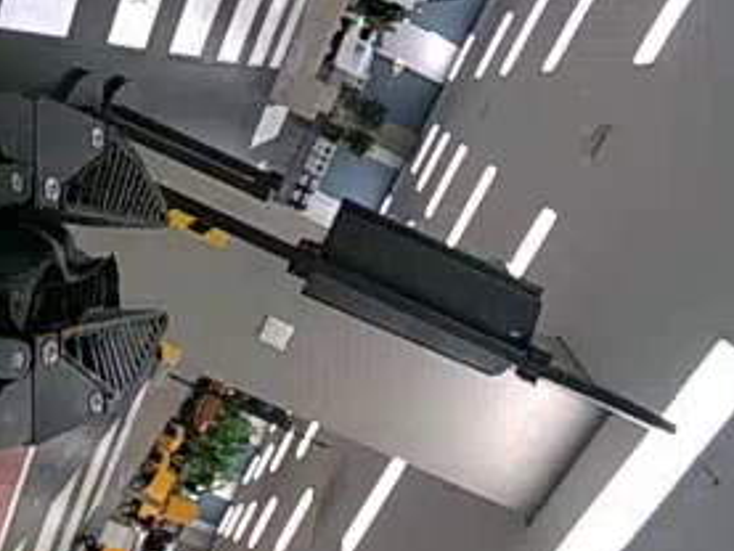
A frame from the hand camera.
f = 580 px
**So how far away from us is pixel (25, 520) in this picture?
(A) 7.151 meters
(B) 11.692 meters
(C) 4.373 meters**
(C)

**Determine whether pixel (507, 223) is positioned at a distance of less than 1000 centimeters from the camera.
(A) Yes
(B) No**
(A)

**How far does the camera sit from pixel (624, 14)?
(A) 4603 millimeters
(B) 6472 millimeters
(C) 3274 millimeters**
(A)

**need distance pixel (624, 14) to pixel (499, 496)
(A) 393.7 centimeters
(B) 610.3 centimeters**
(A)

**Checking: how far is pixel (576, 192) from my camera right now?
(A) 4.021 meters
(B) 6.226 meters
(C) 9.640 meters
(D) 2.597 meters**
(A)

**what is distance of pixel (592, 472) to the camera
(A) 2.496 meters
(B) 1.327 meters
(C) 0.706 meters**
(A)

